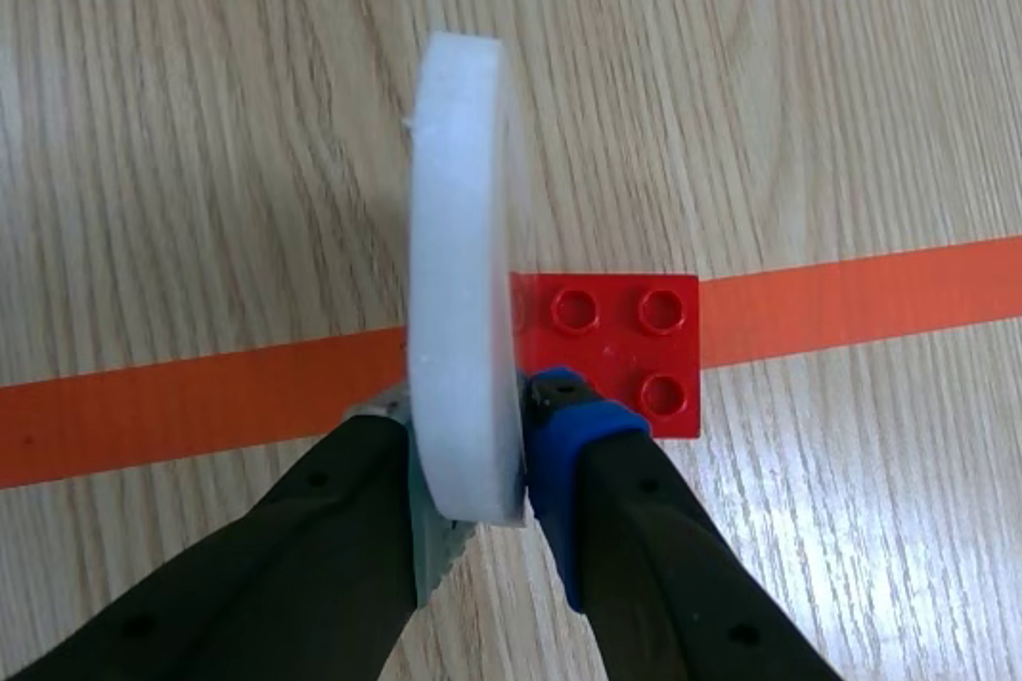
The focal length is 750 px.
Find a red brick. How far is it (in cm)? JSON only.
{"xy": [624, 349], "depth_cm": 16.4}
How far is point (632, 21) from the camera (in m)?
0.18
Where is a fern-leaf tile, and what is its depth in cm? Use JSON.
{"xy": [464, 268], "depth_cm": 8.6}
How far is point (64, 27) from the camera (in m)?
0.15
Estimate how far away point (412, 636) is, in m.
0.16
